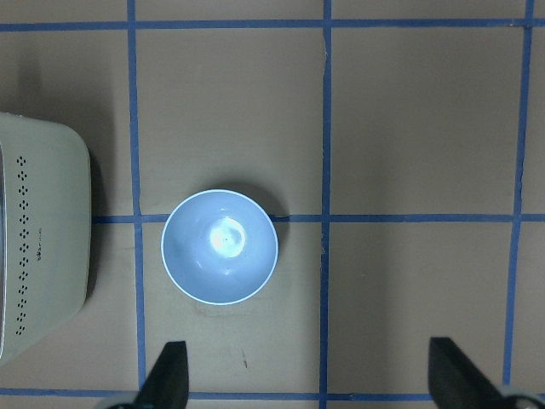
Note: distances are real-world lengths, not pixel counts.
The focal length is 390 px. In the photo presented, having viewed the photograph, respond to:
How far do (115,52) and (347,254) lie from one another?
38.2cm

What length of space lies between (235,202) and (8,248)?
22.9 cm

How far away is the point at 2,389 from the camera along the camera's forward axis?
0.526 meters

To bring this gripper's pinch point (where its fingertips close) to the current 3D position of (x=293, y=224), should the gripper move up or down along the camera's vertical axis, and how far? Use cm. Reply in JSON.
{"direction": "up", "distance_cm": 3.4}

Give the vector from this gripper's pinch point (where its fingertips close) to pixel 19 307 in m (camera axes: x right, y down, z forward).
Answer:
(-0.248, 0.036, 0.203)

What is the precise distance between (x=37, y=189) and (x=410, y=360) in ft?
1.566

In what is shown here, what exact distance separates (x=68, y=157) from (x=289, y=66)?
27.5cm

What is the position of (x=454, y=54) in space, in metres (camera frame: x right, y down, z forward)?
(0.217, -0.184, 0.476)

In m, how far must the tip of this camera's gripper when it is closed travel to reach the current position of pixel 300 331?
0.368

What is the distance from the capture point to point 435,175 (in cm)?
49.0

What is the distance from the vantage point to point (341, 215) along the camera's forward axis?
1.633ft

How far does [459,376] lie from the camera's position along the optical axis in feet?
0.395

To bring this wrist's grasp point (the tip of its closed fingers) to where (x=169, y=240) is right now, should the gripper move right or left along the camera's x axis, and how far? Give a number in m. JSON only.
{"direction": "left", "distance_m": 0.134}

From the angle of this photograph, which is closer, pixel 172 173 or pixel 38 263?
pixel 38 263

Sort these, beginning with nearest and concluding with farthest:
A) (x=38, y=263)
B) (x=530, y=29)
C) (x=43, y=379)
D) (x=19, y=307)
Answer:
1. (x=19, y=307)
2. (x=38, y=263)
3. (x=530, y=29)
4. (x=43, y=379)

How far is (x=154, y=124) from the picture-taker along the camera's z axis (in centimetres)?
49.2

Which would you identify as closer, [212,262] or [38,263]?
[38,263]

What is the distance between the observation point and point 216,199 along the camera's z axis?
469mm

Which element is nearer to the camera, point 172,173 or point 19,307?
point 19,307

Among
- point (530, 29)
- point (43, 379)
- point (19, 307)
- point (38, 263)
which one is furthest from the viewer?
point (43, 379)

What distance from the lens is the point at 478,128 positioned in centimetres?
48.4

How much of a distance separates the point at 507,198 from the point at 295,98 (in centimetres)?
29.1

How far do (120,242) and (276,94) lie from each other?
272 millimetres

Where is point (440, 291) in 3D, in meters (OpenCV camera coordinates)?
(0.211, 0.109, 0.503)

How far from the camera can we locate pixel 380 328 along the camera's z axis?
0.509 m

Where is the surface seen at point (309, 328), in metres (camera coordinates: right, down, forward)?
(0.045, 0.158, 0.512)

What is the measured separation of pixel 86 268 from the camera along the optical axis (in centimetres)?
48.7
